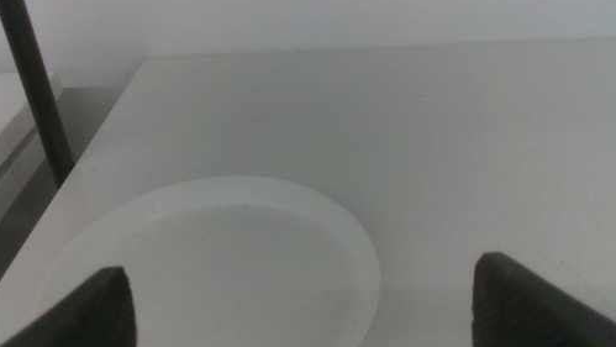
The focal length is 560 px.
Compute the depth of pixel (84, 240) in camera coordinates. I need it in mm. Just the number.
Answer:
355
How far away does pixel (53, 125) sit from the point where this was shot, in mm? Just the number.
Answer:
427
Out of pixel (312, 256) and pixel (568, 73), which is closer in?
Answer:
pixel (312, 256)
How far is pixel (63, 241) from where the picture was taken, in mm? Just the number.
Answer:
372
Depth estimate for pixel (354, 238), please. I need it in mm. Just the number.
Answer:
349
How far is pixel (340, 42) from me, looking through this camera, in mm? Just the number.
Answer:
619
